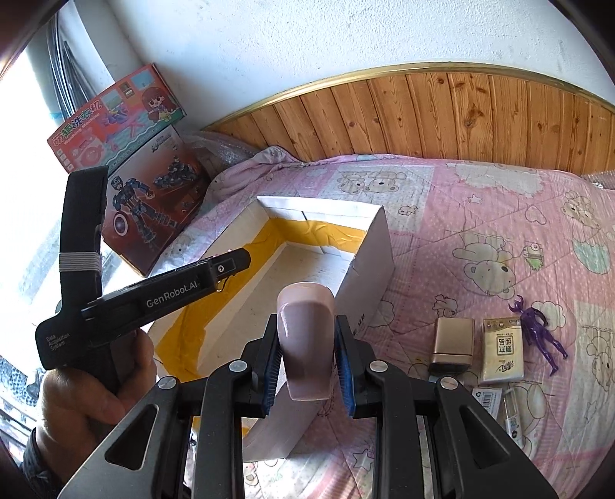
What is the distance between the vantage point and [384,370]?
7.1 cm

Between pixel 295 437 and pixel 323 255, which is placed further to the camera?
pixel 323 255

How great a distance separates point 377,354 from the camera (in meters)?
0.26

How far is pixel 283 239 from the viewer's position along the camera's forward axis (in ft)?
1.41

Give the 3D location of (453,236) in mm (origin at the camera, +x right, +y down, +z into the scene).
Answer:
(264, -42, 376)

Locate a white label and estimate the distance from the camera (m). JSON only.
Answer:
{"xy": [486, 397], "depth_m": 0.181}

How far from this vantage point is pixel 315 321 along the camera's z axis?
9.1 cm

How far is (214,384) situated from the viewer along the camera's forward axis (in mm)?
63

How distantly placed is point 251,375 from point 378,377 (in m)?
0.04

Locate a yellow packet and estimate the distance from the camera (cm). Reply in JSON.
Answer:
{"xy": [502, 353], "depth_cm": 18.3}

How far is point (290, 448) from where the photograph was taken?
0.19 meters

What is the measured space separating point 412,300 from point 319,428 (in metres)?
0.21

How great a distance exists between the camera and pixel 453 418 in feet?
0.15

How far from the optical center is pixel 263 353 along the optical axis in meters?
0.08

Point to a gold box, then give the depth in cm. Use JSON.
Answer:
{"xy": [452, 342], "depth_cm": 20.3}

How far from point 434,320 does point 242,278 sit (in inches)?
11.71

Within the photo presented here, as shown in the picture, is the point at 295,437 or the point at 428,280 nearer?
the point at 295,437

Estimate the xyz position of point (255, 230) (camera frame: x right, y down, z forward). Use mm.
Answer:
(-93, -48, 387)
